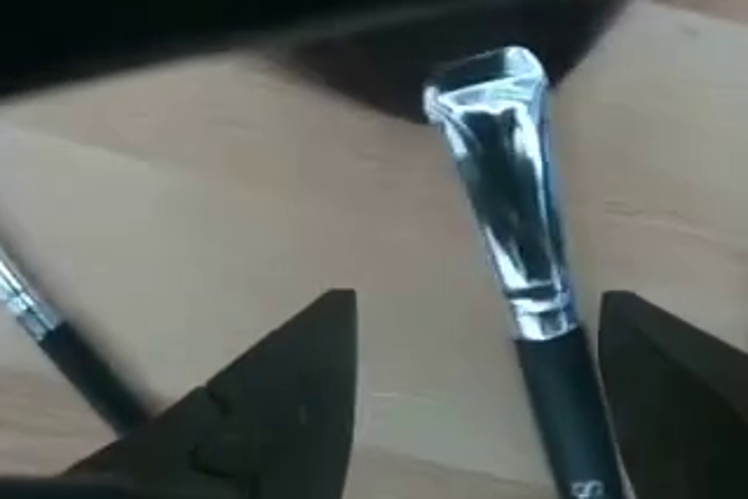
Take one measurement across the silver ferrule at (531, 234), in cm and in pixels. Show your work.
Physical span ≈ 4.8 cm
Edge pixels: (472, 57), (564, 332)
Apparent span = √((564 − 472)² + (332 − 57)²) = 290 px
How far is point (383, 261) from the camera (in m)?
0.131
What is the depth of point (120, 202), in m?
0.131
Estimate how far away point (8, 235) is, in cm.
13.4
